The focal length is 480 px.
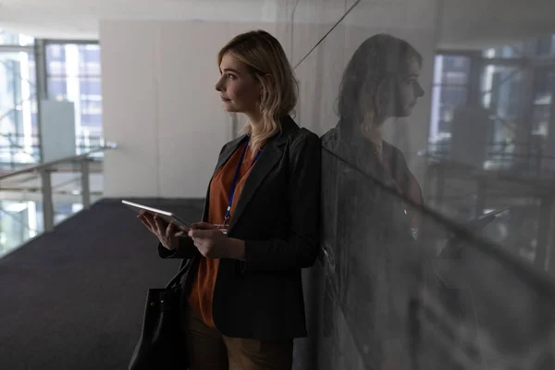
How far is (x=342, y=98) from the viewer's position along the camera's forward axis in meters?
1.25

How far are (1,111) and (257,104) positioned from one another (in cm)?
1049

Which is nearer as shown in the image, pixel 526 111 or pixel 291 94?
pixel 526 111

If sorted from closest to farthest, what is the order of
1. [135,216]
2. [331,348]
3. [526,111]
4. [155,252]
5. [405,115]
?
1. [526,111]
2. [405,115]
3. [331,348]
4. [155,252]
5. [135,216]

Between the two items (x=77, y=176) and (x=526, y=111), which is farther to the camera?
(x=77, y=176)

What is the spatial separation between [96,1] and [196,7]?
1420mm

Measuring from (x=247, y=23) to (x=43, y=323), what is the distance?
536 cm

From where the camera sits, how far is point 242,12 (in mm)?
7609

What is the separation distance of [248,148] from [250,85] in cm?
22

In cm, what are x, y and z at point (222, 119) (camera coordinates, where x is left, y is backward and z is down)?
(86, -757, -102)

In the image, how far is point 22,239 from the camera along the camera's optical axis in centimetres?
587

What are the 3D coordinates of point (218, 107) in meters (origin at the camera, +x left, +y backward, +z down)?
(0.92, -7.55, -1.20)

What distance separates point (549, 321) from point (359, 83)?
2.48 feet

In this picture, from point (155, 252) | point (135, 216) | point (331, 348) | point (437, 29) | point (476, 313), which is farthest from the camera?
point (135, 216)

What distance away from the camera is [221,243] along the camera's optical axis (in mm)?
1339

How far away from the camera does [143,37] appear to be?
747 centimetres

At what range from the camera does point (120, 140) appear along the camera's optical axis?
7.62 meters

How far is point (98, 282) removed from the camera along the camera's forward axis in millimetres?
4453

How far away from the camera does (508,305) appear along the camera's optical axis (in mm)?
432

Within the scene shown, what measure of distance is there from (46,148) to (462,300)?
887cm

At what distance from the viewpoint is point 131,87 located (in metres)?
7.55

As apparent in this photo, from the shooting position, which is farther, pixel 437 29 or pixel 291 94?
pixel 291 94

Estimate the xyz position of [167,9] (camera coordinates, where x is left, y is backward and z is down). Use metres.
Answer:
(1.69, -7.45, -2.70)
